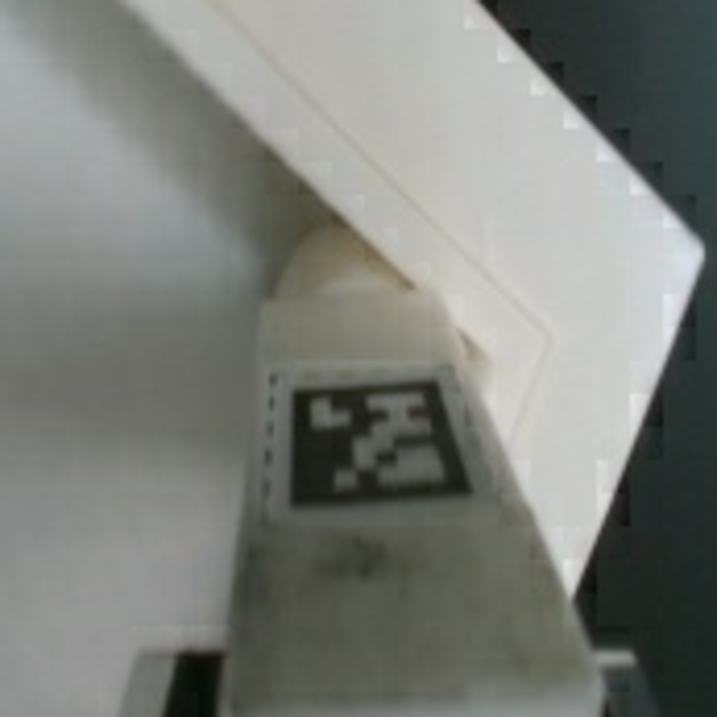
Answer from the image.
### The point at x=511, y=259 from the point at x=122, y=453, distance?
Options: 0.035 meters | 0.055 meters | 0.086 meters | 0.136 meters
0.086 meters

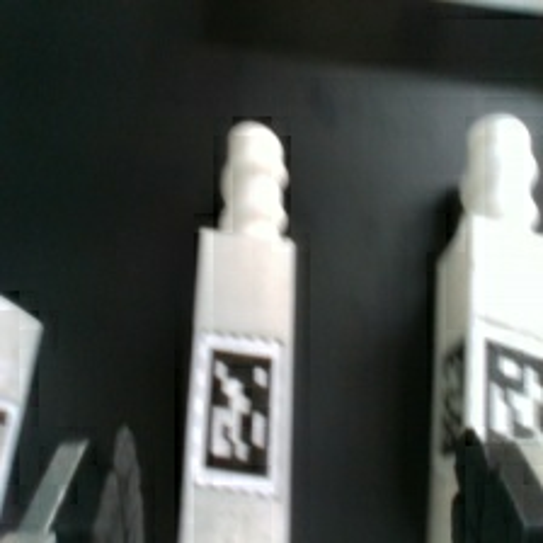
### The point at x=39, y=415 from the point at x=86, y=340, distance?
0.023 meters.

